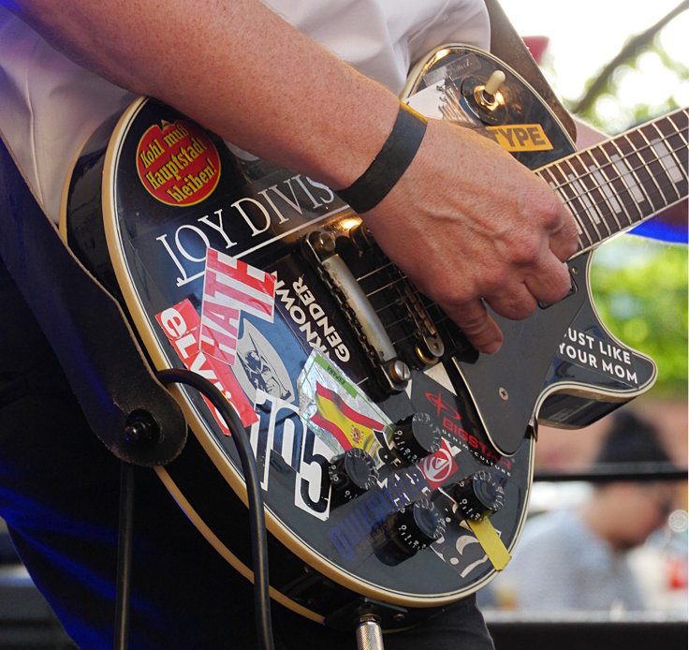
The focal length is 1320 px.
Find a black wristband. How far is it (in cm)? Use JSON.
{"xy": [388, 162], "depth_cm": 84.5}
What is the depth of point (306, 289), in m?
0.877
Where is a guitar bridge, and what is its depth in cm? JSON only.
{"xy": [376, 303], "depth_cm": 91.5}
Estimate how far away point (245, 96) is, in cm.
79.9
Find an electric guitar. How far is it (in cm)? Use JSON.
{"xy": [360, 341], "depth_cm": 89.2}
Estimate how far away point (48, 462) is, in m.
0.855
